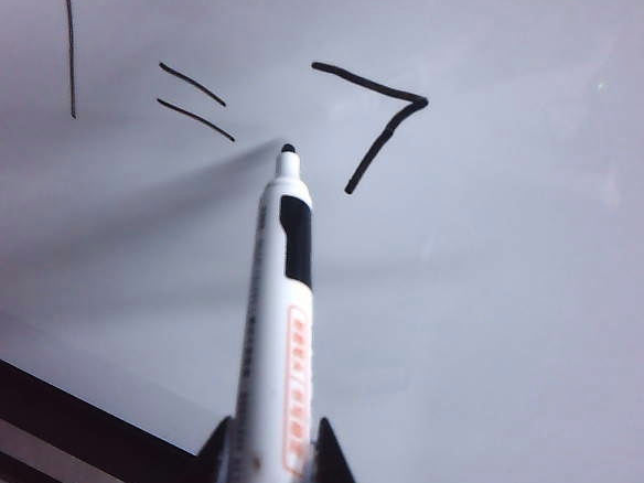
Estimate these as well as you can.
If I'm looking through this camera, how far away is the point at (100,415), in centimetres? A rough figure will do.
~40cm.

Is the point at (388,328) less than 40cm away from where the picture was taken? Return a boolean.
True

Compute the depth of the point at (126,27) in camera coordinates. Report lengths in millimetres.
~164mm.

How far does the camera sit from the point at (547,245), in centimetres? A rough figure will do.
~16cm.

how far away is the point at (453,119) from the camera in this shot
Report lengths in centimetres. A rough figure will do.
~14cm.

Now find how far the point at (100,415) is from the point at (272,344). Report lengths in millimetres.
~355mm.

